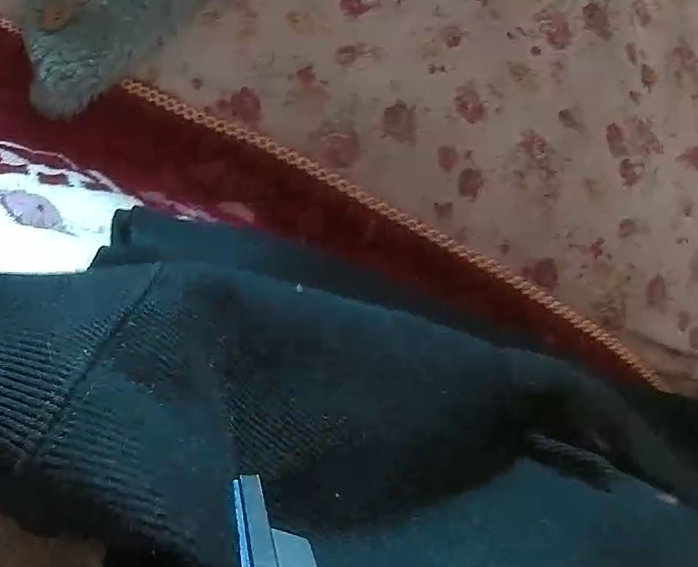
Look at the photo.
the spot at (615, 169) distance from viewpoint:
40.5cm
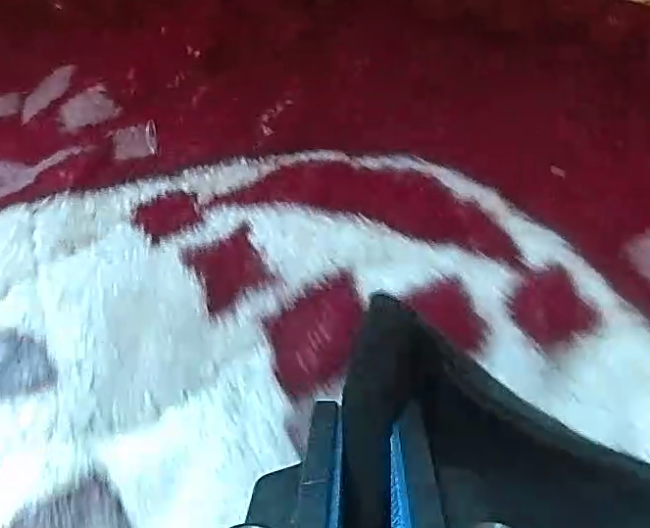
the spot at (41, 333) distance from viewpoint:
15.3cm
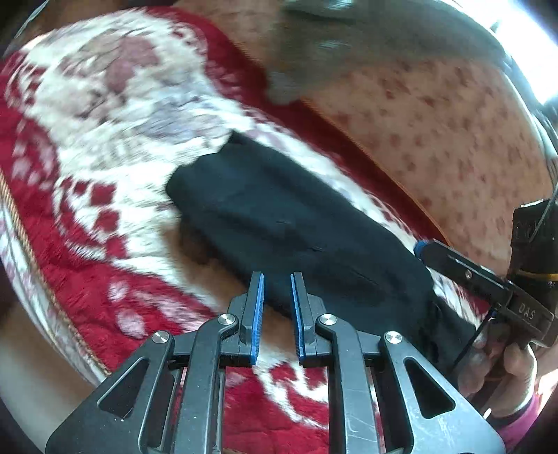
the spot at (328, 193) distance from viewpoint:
20.9cm
